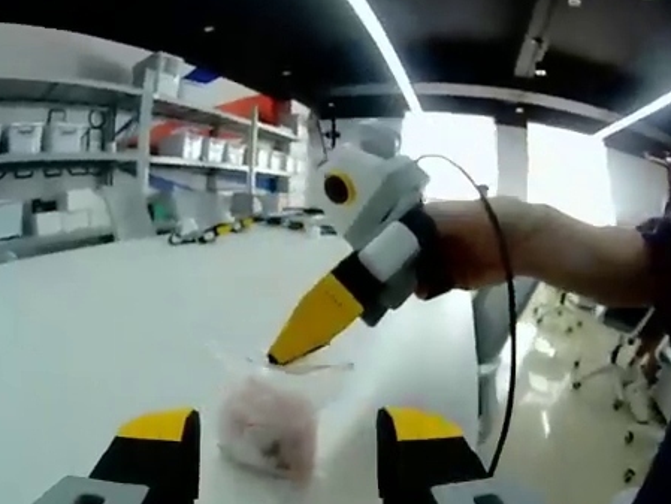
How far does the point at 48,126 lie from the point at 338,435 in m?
2.405

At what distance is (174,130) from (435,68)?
11.758 feet

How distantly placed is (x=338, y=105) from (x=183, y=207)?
374.7 centimetres

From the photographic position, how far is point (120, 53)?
203.5 cm

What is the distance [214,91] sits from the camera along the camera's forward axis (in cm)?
332.6

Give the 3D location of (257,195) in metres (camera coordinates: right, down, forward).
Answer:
(-0.897, -0.674, 3.609)

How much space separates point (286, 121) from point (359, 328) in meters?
4.549

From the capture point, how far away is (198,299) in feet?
1.620

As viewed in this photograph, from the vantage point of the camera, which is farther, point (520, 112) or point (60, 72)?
point (520, 112)

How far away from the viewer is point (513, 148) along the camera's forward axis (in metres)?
4.680

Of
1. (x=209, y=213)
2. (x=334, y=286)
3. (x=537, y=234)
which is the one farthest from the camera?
(x=209, y=213)

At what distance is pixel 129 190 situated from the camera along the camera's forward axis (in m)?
1.541

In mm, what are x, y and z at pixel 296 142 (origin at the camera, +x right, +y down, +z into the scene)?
(-550, -1657, 4594)

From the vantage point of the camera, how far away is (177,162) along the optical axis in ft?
7.977

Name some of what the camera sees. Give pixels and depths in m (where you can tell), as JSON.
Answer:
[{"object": "small clear resealable bag", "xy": [272, 423]}, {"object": "white table", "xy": [29, 364], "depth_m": 0.207}, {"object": "black cable", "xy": [511, 319]}]

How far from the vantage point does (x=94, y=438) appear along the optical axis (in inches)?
6.09

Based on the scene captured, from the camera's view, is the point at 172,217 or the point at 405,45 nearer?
the point at 172,217

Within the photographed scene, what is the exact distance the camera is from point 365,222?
22.9 cm
